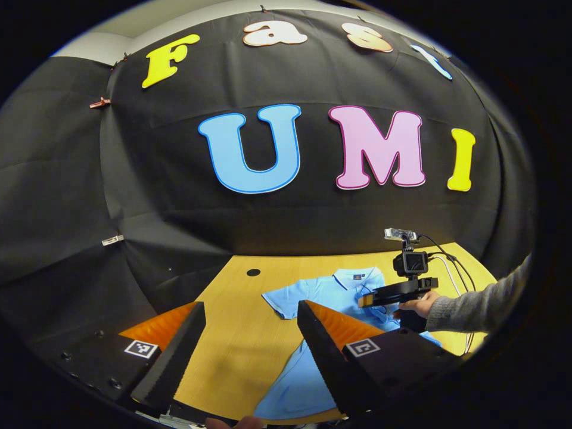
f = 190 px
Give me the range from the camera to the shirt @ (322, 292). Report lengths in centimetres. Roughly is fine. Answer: About 55 centimetres from the camera.
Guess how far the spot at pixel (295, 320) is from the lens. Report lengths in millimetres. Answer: It's about 429 millimetres away.
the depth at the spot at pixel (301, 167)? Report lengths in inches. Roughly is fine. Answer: Its depth is about 24 inches.
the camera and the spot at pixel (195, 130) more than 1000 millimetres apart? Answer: no
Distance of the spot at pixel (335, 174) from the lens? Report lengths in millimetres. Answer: I'd say 620 millimetres.
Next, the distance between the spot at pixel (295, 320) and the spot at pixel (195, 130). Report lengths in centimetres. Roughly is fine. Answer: Straight line: 75 centimetres.
